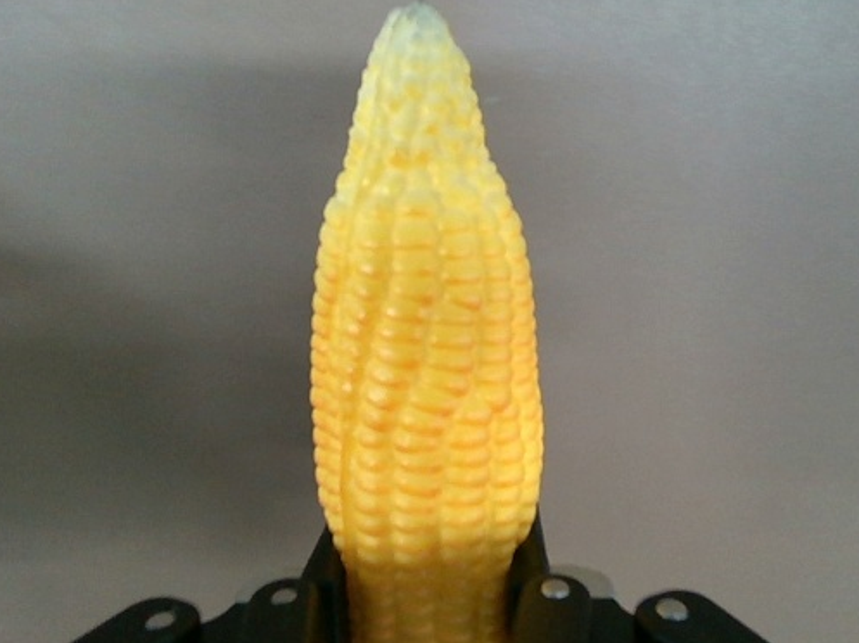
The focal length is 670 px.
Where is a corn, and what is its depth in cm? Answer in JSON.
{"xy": [426, 356], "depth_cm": 11.1}
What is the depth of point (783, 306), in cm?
31.2
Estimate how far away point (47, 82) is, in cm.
31.1
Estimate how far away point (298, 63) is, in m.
0.296
